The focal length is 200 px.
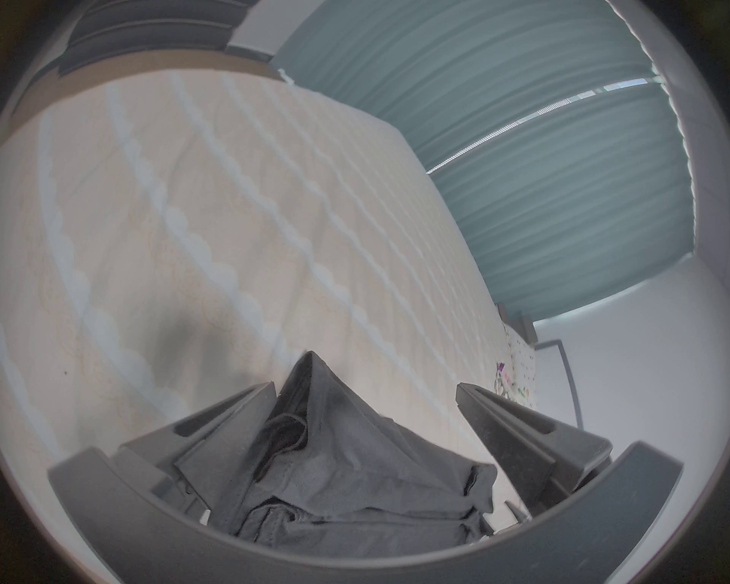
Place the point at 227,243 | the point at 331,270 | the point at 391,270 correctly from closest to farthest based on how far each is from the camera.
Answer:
the point at 227,243
the point at 331,270
the point at 391,270

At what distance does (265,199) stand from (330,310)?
0.113 metres

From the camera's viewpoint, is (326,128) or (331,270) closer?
(331,270)

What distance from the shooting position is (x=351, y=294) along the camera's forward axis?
195 mm

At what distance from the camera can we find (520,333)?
1.542 metres

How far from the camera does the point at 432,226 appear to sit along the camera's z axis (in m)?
0.549

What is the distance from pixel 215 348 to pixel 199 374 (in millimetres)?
17

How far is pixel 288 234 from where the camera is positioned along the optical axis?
16.0cm

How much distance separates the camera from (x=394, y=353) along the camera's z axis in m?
0.221

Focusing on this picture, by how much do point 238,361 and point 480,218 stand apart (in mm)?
1622

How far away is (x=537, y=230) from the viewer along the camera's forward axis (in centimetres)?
114.4

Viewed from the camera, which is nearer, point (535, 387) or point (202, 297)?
point (202, 297)

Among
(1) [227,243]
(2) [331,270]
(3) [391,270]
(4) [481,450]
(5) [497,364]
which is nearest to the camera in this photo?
(1) [227,243]

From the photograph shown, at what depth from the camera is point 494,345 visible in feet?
2.570

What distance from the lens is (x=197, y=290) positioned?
0.096 metres

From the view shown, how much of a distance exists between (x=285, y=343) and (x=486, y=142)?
1.556 m

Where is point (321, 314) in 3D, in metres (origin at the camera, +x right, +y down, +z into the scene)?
(-0.035, 0.018, 0.160)

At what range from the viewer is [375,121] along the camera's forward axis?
0.591 meters

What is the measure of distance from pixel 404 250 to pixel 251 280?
0.850 ft

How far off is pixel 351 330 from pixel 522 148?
1583mm

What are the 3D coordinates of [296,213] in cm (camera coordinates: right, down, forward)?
(-6.4, -7.5, 17.4)

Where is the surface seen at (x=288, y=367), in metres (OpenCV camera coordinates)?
(-0.052, 0.051, 0.126)

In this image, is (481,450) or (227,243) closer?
(227,243)
